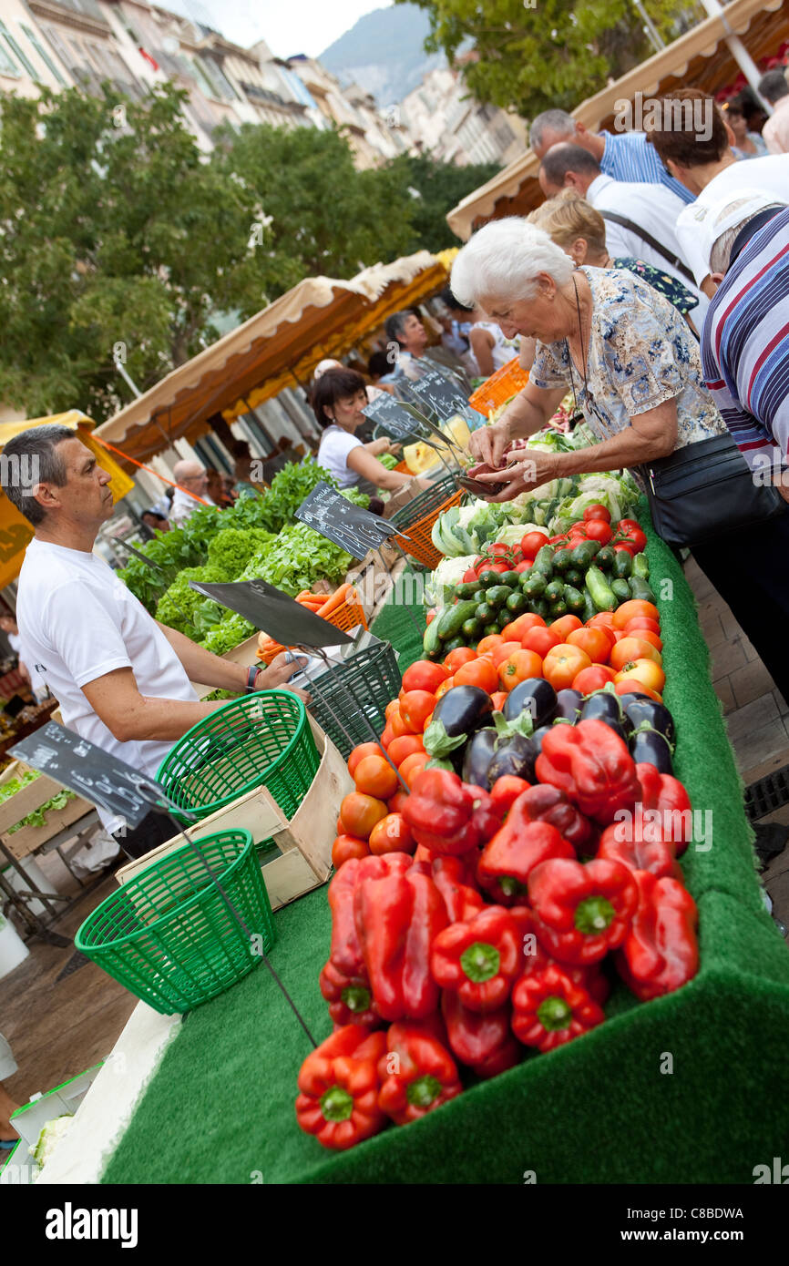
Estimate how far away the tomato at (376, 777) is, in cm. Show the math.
Edges: (353, 777), (398, 777)
Physical size: about 11.2 cm
Size in pixels = 398 - 353 = 45 px
Focal length: about 890 px
Distance = focal length * physical size / size in pixels = 890 * 11.2 / 45 = 221.5 cm
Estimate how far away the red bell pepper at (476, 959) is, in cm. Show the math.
Edges: (488, 907), (488, 1012)
Physical size: about 17.7 cm
Size in pixels = 1012 - 907 = 105 px
Distance = focal length * physical size / size in pixels = 890 * 17.7 / 105 = 150.0 cm
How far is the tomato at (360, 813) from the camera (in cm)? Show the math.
Edges: (341, 802), (388, 814)
Physical size: about 11.8 cm
Size in pixels = sqrt((388 - 341)^2 + (814 - 802)^2) = 49 px
Distance = focal length * physical size / size in pixels = 890 * 11.8 / 49 = 214.3 cm
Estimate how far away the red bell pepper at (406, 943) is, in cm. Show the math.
Edges: (394, 867), (422, 1020)
Physical size: about 27.5 cm
Size in pixels = sqrt((422 - 394)^2 + (1020 - 867)^2) = 156 px
Distance = focal length * physical size / size in pixels = 890 * 27.5 / 156 = 156.9 cm
